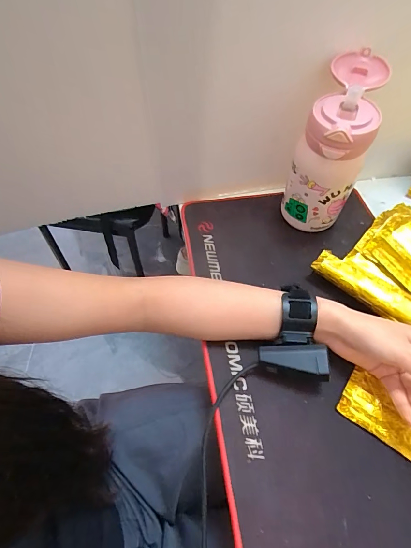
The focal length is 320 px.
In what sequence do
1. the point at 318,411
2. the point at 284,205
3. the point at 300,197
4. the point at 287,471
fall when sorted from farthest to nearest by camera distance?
the point at 284,205
the point at 300,197
the point at 318,411
the point at 287,471

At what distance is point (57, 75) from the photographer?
0.280 m

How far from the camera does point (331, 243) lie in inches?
18.57

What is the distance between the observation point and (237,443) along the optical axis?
12.32 inches

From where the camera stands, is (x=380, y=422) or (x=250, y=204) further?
(x=250, y=204)

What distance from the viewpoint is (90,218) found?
36.07 inches

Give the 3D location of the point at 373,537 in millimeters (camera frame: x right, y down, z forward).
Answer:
(144, 226, 272)

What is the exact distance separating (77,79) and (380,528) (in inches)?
18.55

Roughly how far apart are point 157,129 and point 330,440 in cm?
36.5

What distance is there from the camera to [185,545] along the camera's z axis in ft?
1.181

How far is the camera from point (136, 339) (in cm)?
115.1

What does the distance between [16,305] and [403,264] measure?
1.434 ft

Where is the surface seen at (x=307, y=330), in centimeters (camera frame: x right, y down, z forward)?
(10.7, 6.0, 33.5)

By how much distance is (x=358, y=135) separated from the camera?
13.14 inches

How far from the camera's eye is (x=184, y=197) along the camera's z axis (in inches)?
19.36

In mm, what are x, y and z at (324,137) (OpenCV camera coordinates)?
(128, -147, 340)

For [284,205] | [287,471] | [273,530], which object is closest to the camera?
[273,530]

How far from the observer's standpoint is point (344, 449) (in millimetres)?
311

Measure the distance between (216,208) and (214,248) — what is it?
0.077 meters

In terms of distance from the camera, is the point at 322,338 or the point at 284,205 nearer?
the point at 322,338

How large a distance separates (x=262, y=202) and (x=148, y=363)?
80.9cm

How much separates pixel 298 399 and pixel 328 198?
248 millimetres
